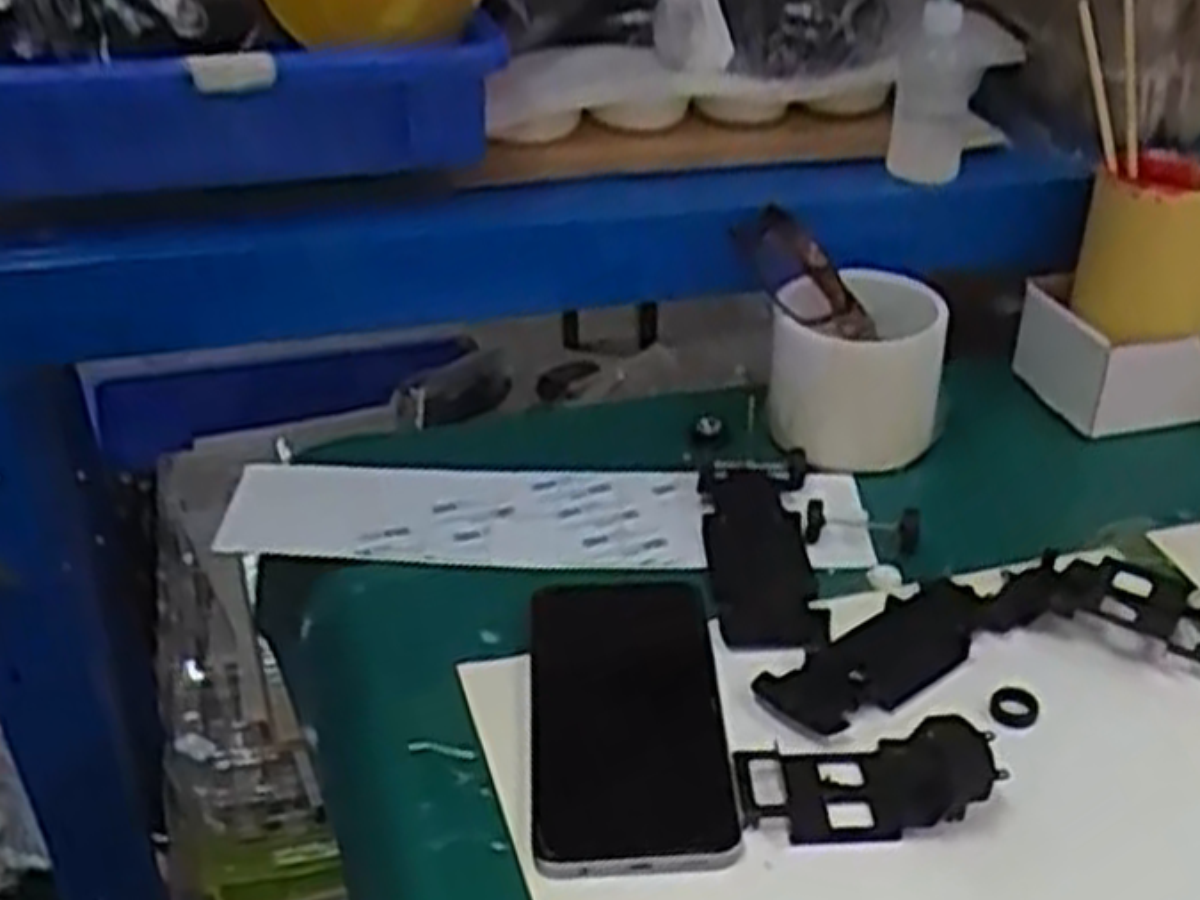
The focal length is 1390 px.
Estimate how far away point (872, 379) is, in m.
0.67
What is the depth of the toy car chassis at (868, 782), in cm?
52.8
